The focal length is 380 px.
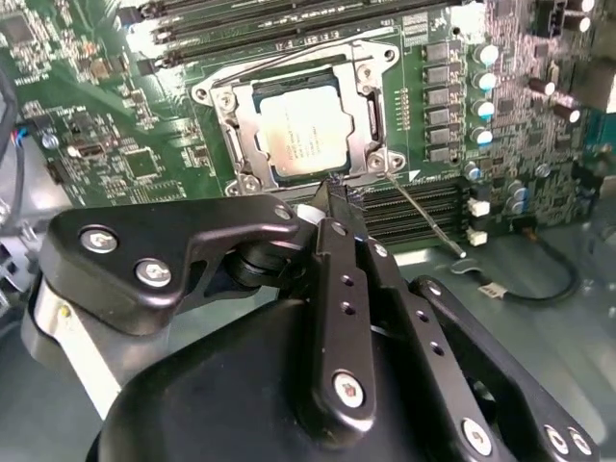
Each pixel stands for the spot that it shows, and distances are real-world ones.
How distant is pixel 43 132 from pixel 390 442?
0.22 metres

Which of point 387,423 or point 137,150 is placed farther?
point 137,150

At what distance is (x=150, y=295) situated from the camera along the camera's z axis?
0.218ft

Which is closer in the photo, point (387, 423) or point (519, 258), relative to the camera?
point (387, 423)

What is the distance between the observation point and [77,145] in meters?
0.19

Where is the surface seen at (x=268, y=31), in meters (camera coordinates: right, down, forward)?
(-0.018, -0.090, 0.174)

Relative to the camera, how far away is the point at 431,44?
0.18 m

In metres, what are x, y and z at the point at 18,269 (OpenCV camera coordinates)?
(-0.192, 0.027, 0.252)

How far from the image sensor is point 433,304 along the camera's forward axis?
10.8 cm

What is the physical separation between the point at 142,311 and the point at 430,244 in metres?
0.20

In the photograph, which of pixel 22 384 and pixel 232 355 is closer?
pixel 232 355

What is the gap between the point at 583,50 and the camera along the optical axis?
182 millimetres

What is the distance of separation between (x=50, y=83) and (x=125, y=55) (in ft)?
0.14

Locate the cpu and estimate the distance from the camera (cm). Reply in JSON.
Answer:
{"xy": [300, 135], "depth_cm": 19.5}

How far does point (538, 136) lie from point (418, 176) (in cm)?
6.6

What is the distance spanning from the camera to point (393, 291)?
0.10 m

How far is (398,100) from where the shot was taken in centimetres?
19.4

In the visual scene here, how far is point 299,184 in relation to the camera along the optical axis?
0.695ft
